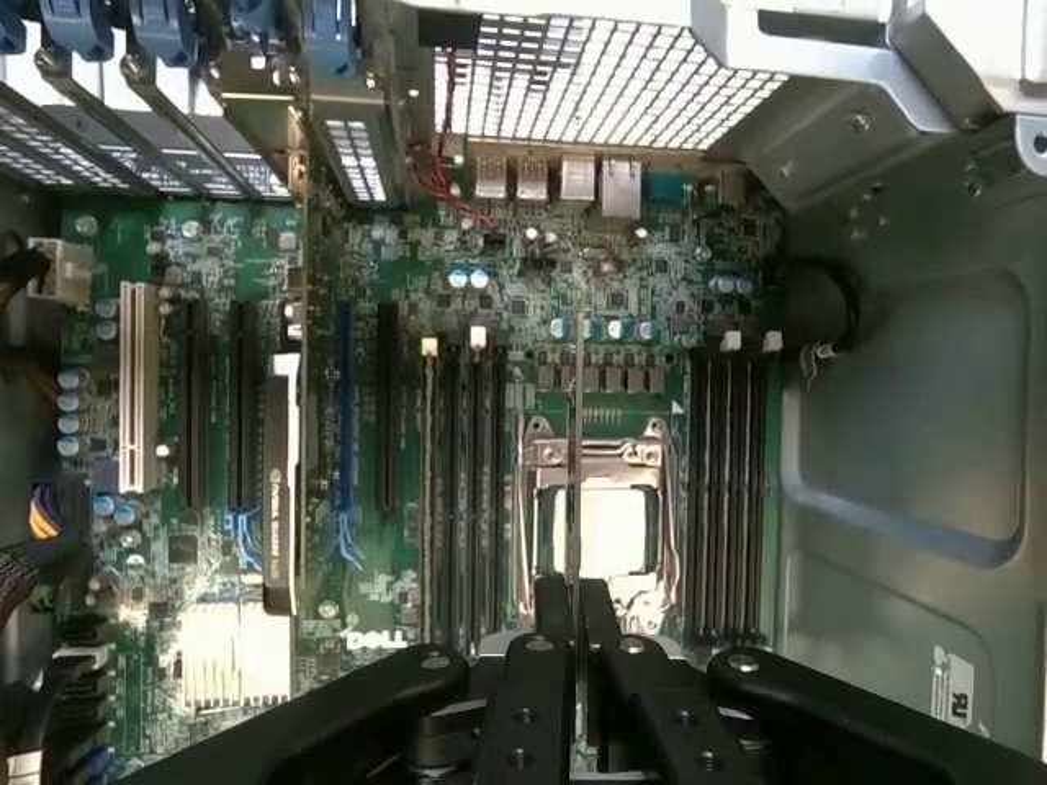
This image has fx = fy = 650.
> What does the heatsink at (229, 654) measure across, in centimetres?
4.5 cm
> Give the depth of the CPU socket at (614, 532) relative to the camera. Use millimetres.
294 mm
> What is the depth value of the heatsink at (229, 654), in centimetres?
27.2 cm
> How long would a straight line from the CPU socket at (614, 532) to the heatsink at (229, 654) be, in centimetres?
17.5 cm
